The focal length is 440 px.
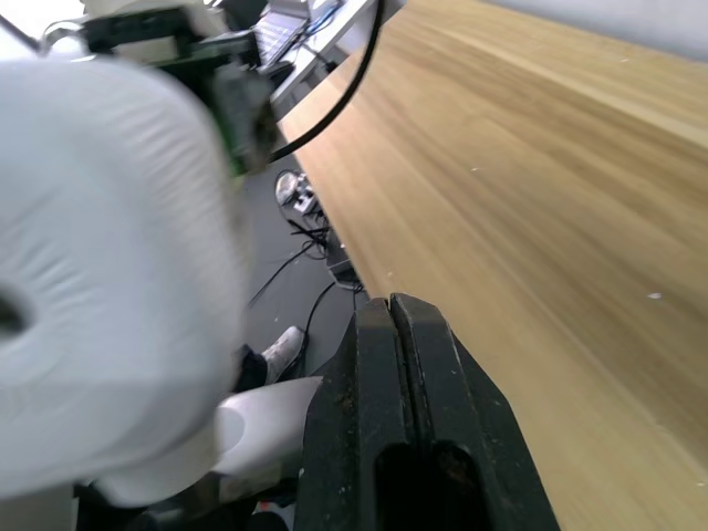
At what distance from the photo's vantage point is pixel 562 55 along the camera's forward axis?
376 mm

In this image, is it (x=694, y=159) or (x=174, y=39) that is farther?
(x=694, y=159)

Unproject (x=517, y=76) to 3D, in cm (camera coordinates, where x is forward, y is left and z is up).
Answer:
(39.6, -15.1, 17.4)

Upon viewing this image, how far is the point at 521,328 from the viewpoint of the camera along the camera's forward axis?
0.267 m

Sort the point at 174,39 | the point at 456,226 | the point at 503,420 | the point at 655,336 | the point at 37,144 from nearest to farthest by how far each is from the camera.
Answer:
the point at 503,420
the point at 37,144
the point at 174,39
the point at 655,336
the point at 456,226

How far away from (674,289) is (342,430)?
0.242 meters

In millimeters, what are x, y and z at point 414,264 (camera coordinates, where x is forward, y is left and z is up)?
(344, -47, -1)

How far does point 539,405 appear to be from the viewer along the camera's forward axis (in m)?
0.238

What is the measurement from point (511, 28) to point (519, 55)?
5.4cm

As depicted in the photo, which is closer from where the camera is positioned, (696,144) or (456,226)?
(696,144)

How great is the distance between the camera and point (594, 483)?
8.14 inches

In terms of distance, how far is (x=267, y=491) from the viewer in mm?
385

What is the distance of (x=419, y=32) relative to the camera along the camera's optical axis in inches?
21.55

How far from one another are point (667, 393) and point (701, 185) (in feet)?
0.422

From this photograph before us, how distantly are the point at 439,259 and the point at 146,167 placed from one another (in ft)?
0.851

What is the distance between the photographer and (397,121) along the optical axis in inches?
18.44

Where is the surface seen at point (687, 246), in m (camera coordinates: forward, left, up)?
(0.238, -0.186, 0.010)

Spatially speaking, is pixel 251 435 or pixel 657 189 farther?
pixel 251 435

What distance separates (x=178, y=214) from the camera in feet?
0.342

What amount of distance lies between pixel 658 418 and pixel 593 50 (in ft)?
0.994

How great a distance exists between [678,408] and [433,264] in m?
0.175

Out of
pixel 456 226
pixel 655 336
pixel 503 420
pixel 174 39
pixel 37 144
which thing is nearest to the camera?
pixel 503 420

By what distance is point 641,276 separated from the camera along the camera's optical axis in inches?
9.56
